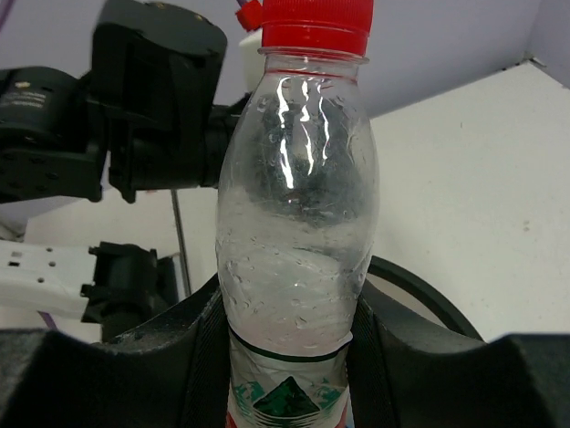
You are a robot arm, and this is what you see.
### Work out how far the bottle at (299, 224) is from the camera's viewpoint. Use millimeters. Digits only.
92

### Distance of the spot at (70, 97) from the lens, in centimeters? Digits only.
23.3

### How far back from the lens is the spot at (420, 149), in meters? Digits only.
0.583

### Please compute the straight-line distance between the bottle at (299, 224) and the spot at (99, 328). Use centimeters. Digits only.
50.6

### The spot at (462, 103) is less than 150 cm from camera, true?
yes

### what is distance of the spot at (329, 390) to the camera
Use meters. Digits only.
0.110

